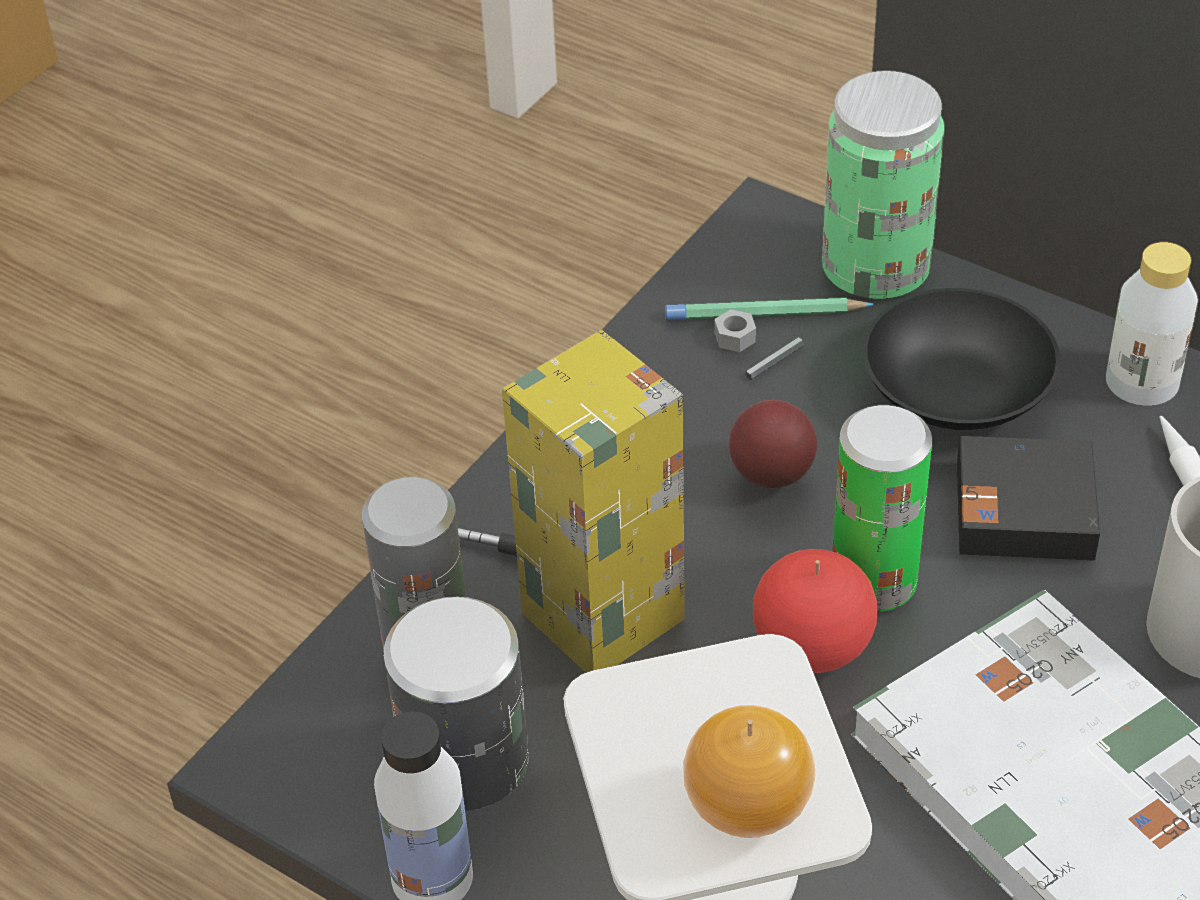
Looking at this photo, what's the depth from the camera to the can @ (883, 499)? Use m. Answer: Looks like 1.29 m.
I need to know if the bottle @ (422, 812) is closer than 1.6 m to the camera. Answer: Yes
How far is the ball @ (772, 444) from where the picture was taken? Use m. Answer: It's roughly 1.40 m from the lens.
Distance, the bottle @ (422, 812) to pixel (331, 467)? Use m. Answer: Around 1.45 m, point to point.
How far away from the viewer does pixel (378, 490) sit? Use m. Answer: Depth: 1.27 m.
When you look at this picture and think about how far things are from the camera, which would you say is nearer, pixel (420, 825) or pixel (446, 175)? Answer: Pixel (420, 825) is closer to the camera.
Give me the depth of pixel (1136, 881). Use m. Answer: I'd estimate 1.20 m.
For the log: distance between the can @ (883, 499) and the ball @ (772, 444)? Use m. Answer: Straight line: 0.13 m.
